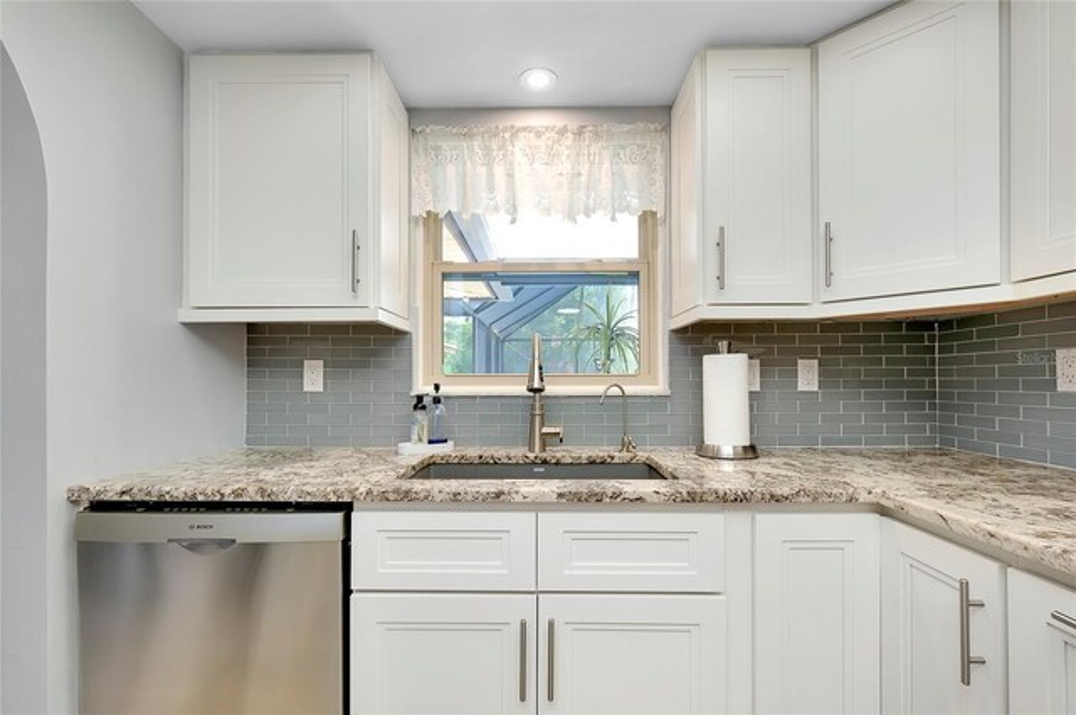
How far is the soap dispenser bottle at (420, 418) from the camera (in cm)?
191.1
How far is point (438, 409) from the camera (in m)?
2.02
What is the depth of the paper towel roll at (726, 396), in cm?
173.0
